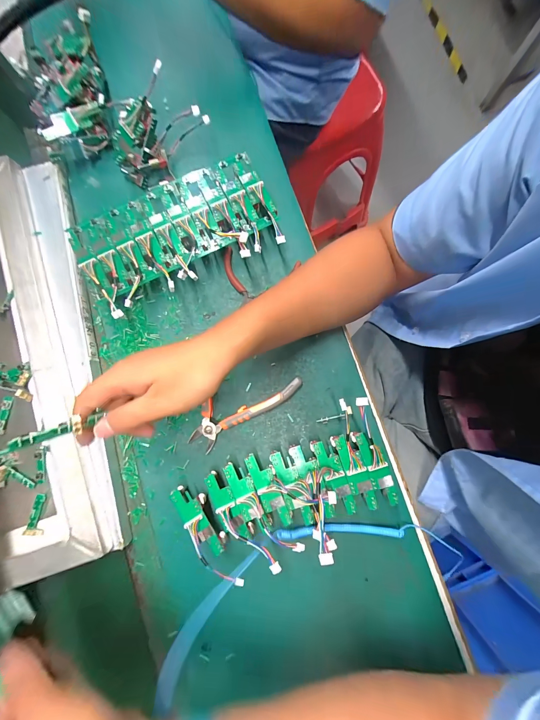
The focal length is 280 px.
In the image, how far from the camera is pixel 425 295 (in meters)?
0.317

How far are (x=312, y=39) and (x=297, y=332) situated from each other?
48.7cm

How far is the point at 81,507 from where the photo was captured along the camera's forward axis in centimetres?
31.8

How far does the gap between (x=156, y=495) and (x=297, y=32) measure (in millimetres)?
680

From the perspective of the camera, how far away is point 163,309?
0.381m

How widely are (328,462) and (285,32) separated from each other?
0.588 m

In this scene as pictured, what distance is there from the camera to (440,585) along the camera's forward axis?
0.325 metres

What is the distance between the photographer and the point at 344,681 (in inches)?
9.31

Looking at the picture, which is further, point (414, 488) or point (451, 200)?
point (414, 488)

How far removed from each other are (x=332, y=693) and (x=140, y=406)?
0.911 feet

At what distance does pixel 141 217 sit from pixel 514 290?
1.306ft

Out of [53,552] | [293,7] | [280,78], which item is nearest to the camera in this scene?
[53,552]

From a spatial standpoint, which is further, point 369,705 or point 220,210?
point 220,210

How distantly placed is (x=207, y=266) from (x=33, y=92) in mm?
350

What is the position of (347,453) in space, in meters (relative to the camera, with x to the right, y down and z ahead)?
(0.086, 0.104, 0.311)

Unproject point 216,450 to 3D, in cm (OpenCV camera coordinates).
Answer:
(-6.8, 11.5, 35.5)

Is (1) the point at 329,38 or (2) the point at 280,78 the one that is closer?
(1) the point at 329,38

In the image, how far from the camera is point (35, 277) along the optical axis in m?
0.357

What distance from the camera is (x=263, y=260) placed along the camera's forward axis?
0.388 metres

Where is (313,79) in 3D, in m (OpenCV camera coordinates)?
(0.086, -0.554, 0.550)

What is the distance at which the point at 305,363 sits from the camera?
0.369 m

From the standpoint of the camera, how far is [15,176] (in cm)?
37.8

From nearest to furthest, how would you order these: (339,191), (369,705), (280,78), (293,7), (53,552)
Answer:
(369,705)
(53,552)
(293,7)
(280,78)
(339,191)
